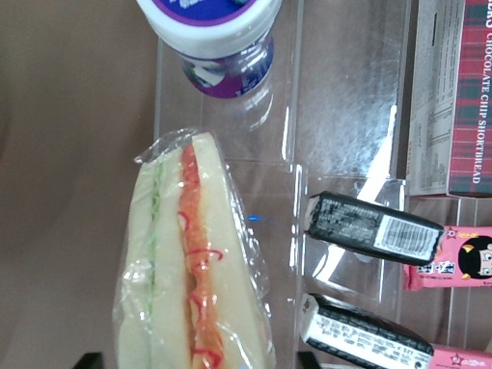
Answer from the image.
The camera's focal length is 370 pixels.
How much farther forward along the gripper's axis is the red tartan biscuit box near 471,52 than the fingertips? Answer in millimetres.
Approximately 98 mm.
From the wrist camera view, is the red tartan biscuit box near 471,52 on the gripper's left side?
No
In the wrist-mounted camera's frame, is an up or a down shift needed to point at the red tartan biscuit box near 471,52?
Up, as the camera sees it.
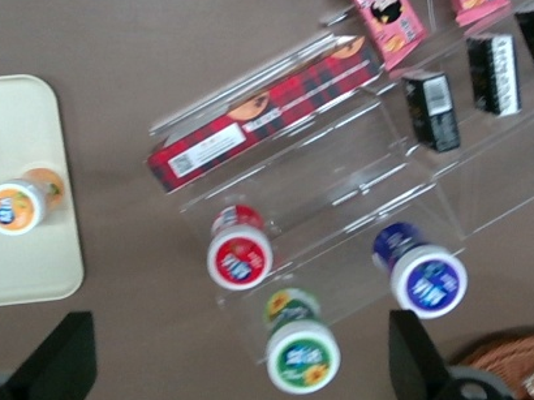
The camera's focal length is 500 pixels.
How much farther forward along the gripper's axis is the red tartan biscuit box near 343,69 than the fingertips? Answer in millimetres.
Approximately 335 mm.
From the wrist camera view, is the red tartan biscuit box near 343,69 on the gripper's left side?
No
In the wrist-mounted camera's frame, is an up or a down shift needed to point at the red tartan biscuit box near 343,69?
Up, as the camera sees it.
